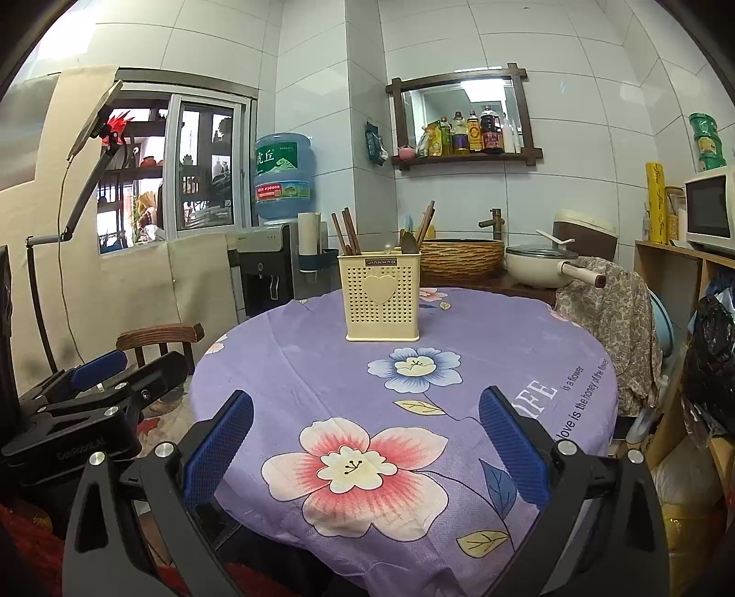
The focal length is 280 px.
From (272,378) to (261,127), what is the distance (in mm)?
1404

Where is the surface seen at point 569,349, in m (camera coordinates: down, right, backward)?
(0.066, 0.336, -0.377)

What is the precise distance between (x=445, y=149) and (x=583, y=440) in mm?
1349

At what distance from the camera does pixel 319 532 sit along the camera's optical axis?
17.2 centimetres

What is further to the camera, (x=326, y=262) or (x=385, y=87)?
(x=385, y=87)

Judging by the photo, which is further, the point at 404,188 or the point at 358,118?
the point at 404,188

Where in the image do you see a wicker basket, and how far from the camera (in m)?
(460, 257), 0.963 m

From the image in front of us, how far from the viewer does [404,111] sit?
49.76 inches

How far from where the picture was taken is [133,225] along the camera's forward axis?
865mm

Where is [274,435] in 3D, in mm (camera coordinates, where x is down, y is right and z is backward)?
(133, -99, -268)

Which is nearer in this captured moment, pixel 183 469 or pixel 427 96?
pixel 183 469

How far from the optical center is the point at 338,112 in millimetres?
1055

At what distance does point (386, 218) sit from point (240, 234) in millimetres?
718

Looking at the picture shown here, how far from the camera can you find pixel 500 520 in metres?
0.157

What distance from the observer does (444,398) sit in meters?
0.317

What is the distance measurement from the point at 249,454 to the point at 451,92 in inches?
65.36

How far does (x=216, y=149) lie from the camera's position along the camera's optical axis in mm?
1105

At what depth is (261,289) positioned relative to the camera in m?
1.208
